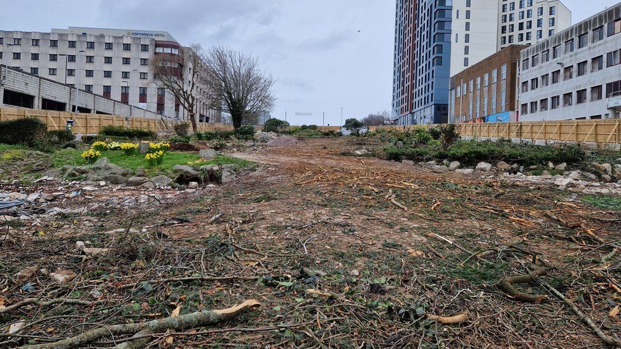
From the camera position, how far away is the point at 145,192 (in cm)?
827

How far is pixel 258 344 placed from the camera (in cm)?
236

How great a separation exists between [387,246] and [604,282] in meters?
1.94

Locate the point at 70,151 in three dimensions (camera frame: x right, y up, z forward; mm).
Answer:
(-8799, 839, 13953)

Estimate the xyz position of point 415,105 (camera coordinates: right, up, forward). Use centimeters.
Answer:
(2184, 1425, 7900)

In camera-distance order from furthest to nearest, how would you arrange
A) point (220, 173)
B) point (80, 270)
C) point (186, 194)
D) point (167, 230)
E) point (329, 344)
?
point (220, 173) → point (186, 194) → point (167, 230) → point (80, 270) → point (329, 344)

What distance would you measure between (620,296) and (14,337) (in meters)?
4.42

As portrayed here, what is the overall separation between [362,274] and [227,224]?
2373 millimetres

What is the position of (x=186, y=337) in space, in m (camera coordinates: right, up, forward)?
(-0.78, -1.03, 2.39)

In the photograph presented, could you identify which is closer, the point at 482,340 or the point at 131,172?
the point at 482,340

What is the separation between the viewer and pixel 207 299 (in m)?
2.92

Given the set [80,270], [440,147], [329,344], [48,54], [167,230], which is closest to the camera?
[329,344]

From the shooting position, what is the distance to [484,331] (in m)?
2.58

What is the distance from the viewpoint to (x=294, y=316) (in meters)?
2.65

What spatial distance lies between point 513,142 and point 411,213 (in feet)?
60.1

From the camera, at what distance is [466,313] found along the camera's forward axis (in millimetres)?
2771

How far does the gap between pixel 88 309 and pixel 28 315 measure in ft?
1.23

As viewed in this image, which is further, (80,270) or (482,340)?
(80,270)

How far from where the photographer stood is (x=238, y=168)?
10.9 m

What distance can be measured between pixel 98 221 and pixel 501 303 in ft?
17.4

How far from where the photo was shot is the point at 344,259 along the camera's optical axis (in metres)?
3.81

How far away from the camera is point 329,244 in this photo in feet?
14.0

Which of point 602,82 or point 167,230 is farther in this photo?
point 602,82
